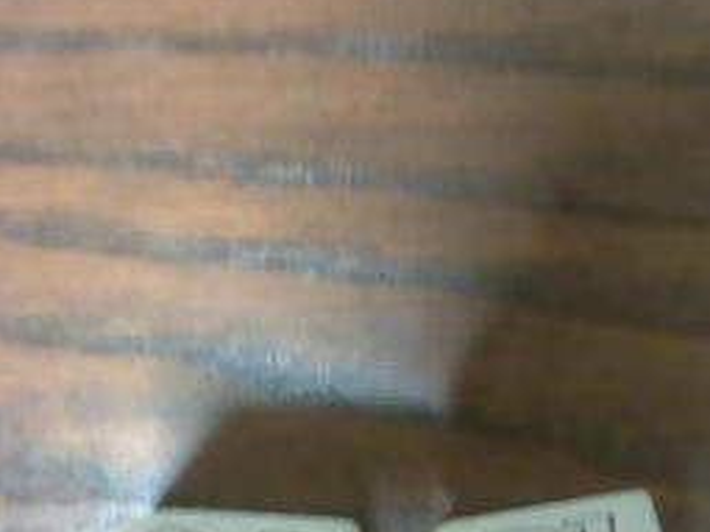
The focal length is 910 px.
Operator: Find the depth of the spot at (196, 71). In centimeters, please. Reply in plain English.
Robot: About 12.6 centimeters.
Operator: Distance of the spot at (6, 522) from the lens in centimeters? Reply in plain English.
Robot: It's 13.5 centimeters away.
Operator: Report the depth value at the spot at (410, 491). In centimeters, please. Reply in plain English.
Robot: Roughly 12.1 centimeters from the viewpoint.
